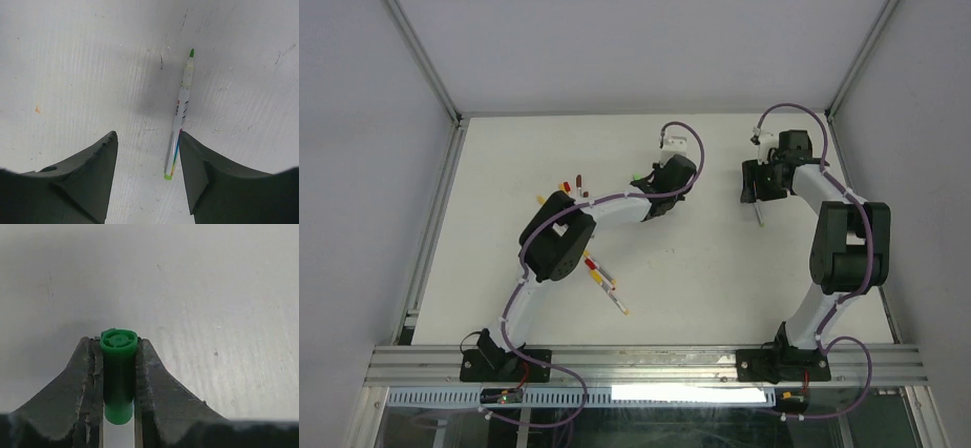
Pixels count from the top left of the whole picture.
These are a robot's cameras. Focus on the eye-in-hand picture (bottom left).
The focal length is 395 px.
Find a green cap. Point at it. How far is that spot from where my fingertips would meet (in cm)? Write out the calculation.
Where the fingertips would meet: pixel (122, 348), depth ≈ 14.9 cm
Green cap: pixel (118, 370), depth ≈ 12.8 cm
Forward = object depth − fingertip depth = 12.8 − 14.9 = -2.1 cm
Right of the fingertips ≈ -0.1 cm
Down from the fingertips ≈ 0.5 cm
Straight-line distance = √(forward² + right² + down²) = √((-2.1)² + (-0.1)² + 0.5²) = 2.2 cm
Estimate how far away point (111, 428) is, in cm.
17.1
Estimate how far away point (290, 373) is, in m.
0.176
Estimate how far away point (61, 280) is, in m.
0.176
